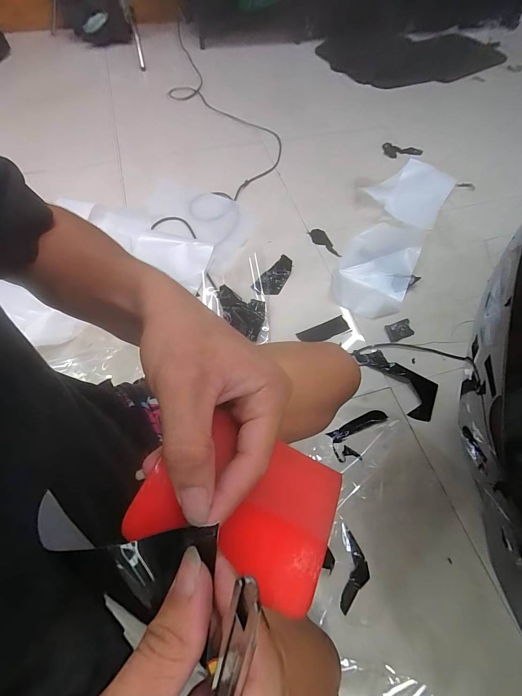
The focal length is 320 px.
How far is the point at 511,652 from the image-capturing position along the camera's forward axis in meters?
0.576

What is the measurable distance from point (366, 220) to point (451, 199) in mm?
393

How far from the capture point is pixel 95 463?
42.0 cm

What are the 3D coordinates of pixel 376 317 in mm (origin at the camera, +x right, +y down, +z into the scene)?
(342, -90, 941)

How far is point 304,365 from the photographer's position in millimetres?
507

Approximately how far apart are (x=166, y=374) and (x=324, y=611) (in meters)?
0.677

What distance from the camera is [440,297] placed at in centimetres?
100.9

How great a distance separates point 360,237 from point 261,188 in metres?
0.458

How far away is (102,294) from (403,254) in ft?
3.281

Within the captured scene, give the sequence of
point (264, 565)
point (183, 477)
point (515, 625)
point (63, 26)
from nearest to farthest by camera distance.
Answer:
point (183, 477) → point (264, 565) → point (515, 625) → point (63, 26)

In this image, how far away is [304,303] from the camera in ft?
3.189

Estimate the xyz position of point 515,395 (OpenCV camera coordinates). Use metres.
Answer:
(0.575, 0.107, 0.718)

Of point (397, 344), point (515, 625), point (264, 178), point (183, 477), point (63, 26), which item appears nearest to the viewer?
point (183, 477)

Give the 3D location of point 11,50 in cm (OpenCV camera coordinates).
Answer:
(-126.8, -150.6, 161.3)

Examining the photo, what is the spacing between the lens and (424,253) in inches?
42.10

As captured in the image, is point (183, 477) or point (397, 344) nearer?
point (183, 477)

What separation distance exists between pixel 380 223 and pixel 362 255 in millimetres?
183

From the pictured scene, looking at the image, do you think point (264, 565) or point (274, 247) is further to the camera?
point (274, 247)

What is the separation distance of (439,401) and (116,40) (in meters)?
2.278

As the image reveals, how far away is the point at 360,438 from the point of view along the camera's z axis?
0.765 meters

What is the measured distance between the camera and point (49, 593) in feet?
1.038

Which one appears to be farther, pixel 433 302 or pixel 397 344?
pixel 433 302

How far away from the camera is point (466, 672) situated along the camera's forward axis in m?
0.569
